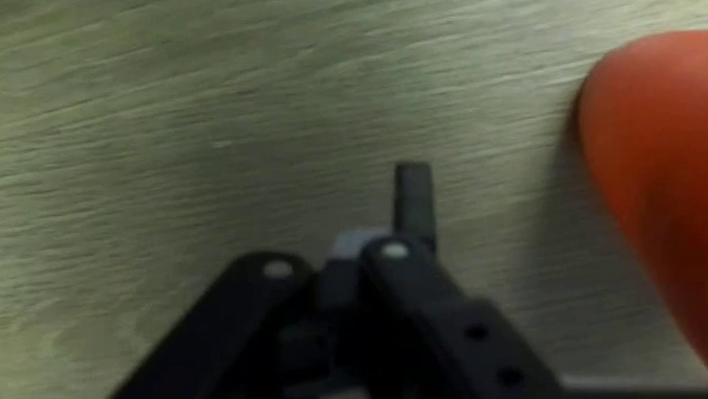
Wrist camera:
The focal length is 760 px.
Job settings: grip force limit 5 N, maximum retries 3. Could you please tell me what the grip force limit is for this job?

5 N

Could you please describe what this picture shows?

A black gripper is over a wood-grain surface, with a smooth, rounded orange-red object partly in view at the right edge.

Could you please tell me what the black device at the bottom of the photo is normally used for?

Gripping and picking up objects.

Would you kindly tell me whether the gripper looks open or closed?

The gripper looks closed, or nearly so.

Report the depth difference of the spot at (x=13, y=365) with respect to the spot at (x=202, y=342). No need to be exact.

7 inches behind.

the depth at the point at (x=675, y=149)? No need to be exact.

About 6 inches.

